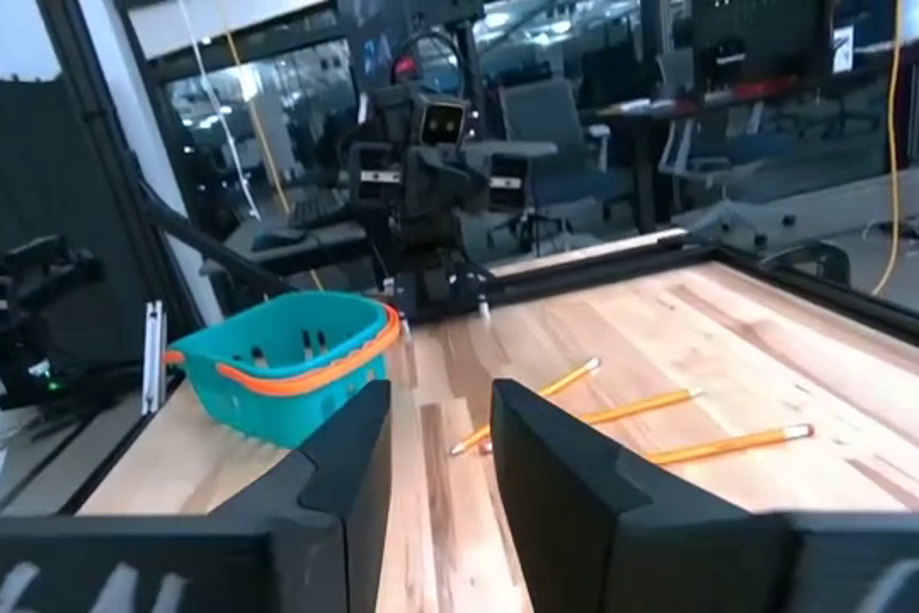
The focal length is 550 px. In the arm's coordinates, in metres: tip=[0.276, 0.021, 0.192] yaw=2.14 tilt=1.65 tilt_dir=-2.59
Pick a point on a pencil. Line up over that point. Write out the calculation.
Pencil: pixel (802, 431)
Going straight down, the gripper lands: below the picture
Error right in the picture ≈ 0.235 m
Error up in the picture ≈ 0.240 m
Picture right, in the arm's axes = (cos(yaw), sin(yaw)) = (cos(2.14), sin(2.14)) = (-0.539, 0.842)
Picture up, in the arm's axes = (-sin(yaw), cos(yaw)) = (-0.842, -0.539)
Move = error right × picture right + error up × picture up = 0.235 × (-0.539, 0.842) + 0.240 × (-0.842, -0.539) = (-0.329, 0.069) m
Goal = tip + move = (0.276, 0.021) + (-0.329, 0.069) = (-0.053, 0.090) m
Distance to move = √((-0.329)² + 0.069²) = 0.336 m
Lined up to begin with (within 0.02 m)? 0.336 ≥ 0.02, so no
